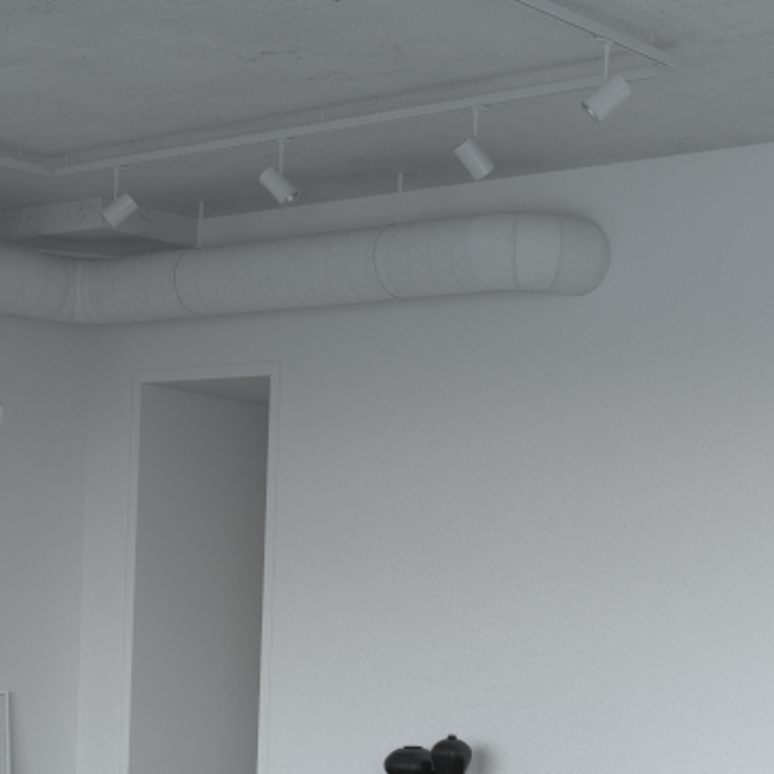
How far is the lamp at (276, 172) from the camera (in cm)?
710.1
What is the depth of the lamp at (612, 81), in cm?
567.5
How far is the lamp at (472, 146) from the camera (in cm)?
651.5
